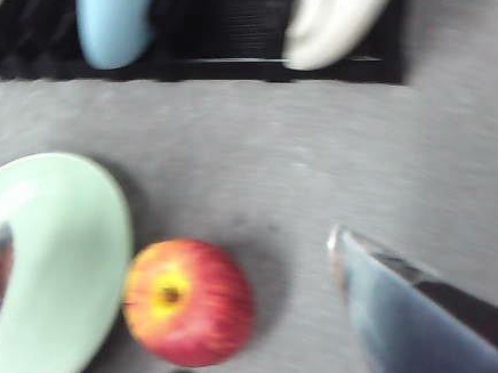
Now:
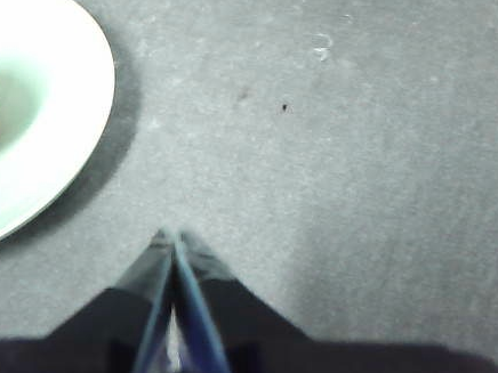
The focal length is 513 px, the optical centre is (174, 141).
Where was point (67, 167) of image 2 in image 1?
[107, 317]
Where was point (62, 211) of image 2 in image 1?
[112, 350]
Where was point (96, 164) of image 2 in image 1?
hidden
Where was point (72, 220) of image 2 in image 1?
[120, 357]
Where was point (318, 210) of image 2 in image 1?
[307, 327]
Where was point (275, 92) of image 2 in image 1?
[266, 215]
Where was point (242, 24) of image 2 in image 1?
[233, 150]
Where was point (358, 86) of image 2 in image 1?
[334, 197]
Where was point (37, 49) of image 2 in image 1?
[78, 206]
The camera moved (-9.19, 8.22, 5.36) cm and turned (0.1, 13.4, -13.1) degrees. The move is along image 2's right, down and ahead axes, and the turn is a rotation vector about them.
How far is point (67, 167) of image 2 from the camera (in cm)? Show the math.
In image 1: (107, 317)
Lens distortion: small
With the camera's turn undone = (107, 317) rotated by (-0.1, -13.4, 13.1) degrees = (-63, 295)
Shift in x = -63 - 67 = -130 px
Pixels from centre = -63 - 174 = -237 px
Depth = (focal length × move right - pixels from centre × move ahead) / shift = (513 × (-9.19) - (-237) × 5.36) / (-130) = (-4714.47 - (-1270.32)) / (-130) = -3444.15 / (-130) = 26.5 cm
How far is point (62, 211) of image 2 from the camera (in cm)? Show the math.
In image 1: (112, 350)
Lens distortion: small
With the camera's turn undone = (112, 350) rotated by (-0.1, -13.4, 13.1) degrees = (-65, 331)
Shift in x = -65 - 62 = -127 px
Pixels from centre = -65 - 174 = -239 px
Depth = (focal length × move right - pixels from centre × move ahead) / shift = (513 × (-9.19) - (-239) × 5.36) / (-127) = (-4714.47 - (-1281.04)) / (-127) = -3433.43 / (-127) = 27.0 cm
